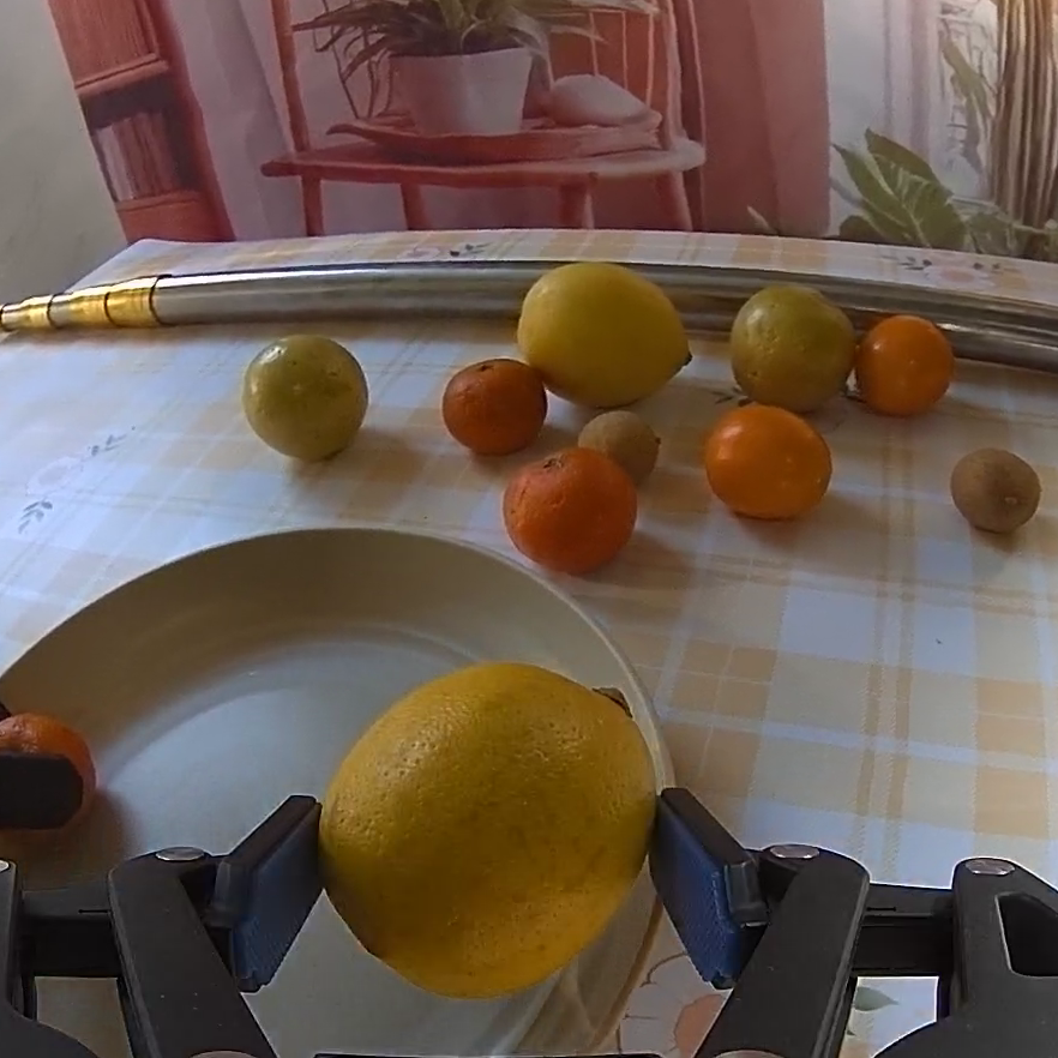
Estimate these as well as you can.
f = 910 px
If this photo were rotated a quarter turn counterclockwise, would the smooth orange at pixel <765, 463> end up above or below the kiwi at pixel <992, 485>?
below
Which way, left or right in the camera view, would the smooth orange at pixel <765, 463> need to slide to close the horizontal gap with the big lemon at pixel <485, 821>?
left
If I'm facing the camera, should I look to my right or left of the kiwi at pixel <992, 485> to find the big lemon at pixel <485, 821>?
right
Were the two exactly the same model, which would appear tinier in this gripper's view, the big lemon at pixel <485, 821> or the kiwi at pixel <992, 485>?
the kiwi
